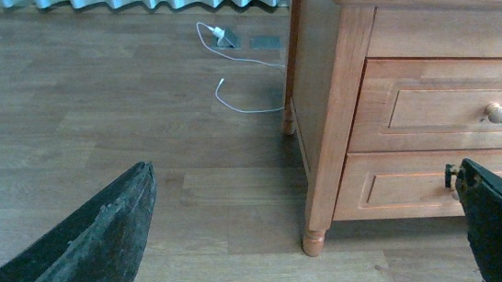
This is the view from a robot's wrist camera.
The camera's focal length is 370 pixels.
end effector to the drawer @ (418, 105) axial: 13.1 in
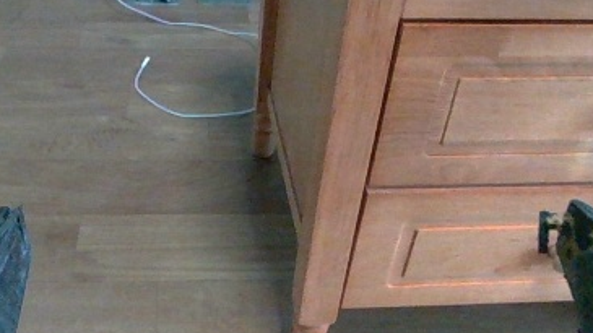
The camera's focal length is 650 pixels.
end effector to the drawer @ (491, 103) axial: 13.1 in
